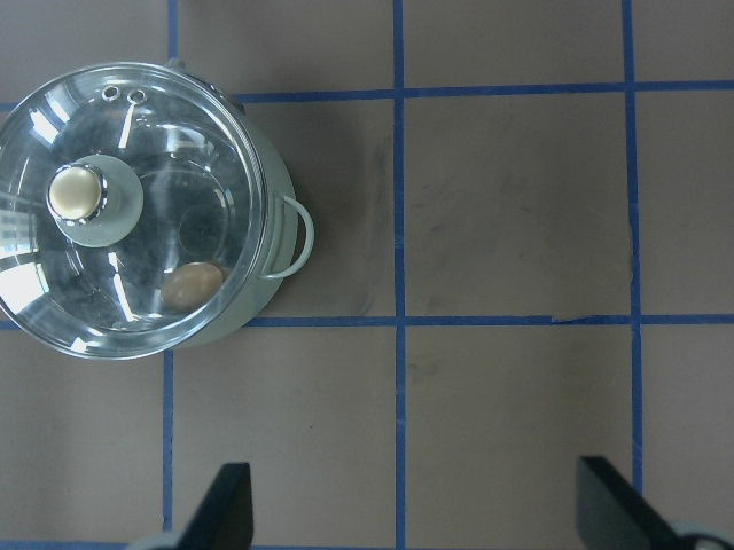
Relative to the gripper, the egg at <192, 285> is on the left.
